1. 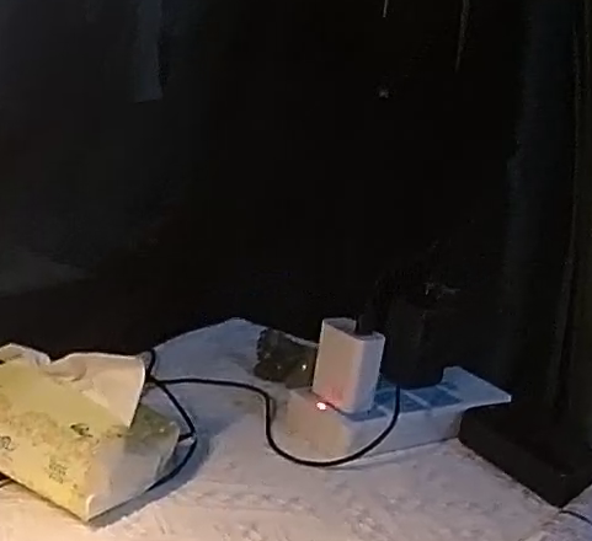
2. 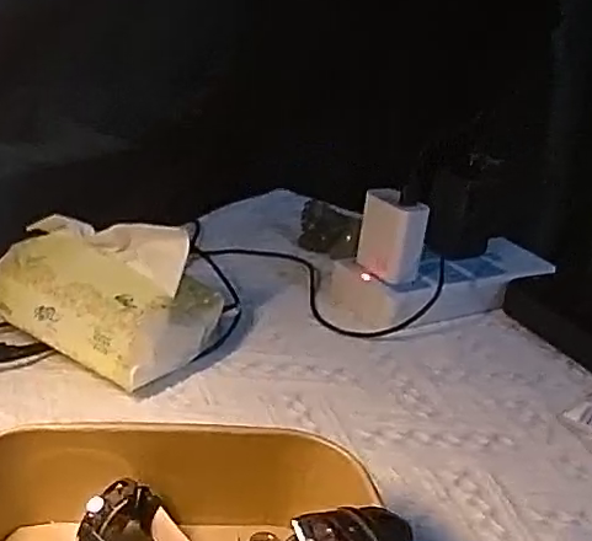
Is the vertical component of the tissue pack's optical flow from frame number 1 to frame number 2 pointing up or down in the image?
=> up
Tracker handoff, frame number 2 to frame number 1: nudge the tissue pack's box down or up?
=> down
